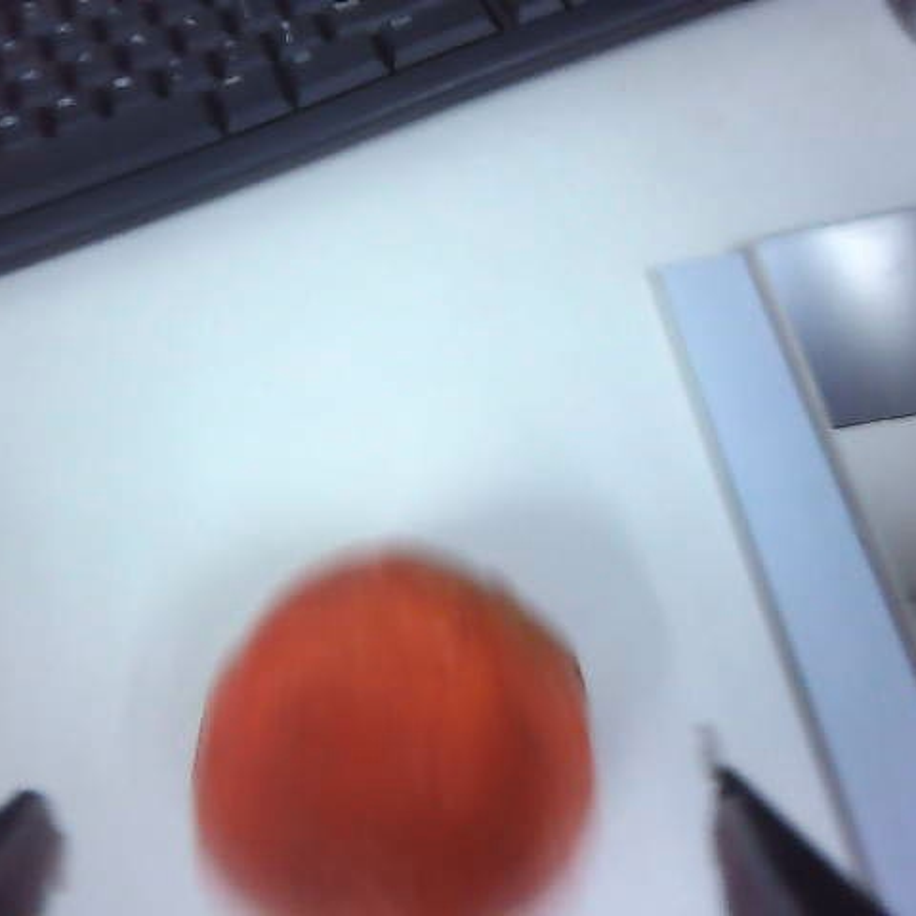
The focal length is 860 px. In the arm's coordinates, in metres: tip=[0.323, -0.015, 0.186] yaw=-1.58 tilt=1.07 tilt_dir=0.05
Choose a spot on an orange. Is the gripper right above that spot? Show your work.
Orange: pixel (395, 726)
Where the gripper would land: (428, 866)
Offset right in the image ≈ -0.006 m
Offset up in the image ≈ 0.021 m
Image right, in the arm's axes = (cos(yaw), sin(yaw)) = (cos(-1.58), sin(-1.58)) = (-0.009, -1.000)
Image up, in the arm's axes = (-sin(yaw), cos(yaw)) = (1.000, -0.009)
Move = offset right × image right + offset up × image up = -0.006 × (-0.009, -1.000) + 0.021 × (1.000, -0.009) = (0.021, 0.006) m
Goal = tip + move = (0.323, -0.015) + (0.021, 0.006) = (0.344, -0.009) m
Distance to move = √(0.021² + 0.006²) = 0.022 m
Lined up (within 0.02 m)? 0.022 ≥ 0.02, so no
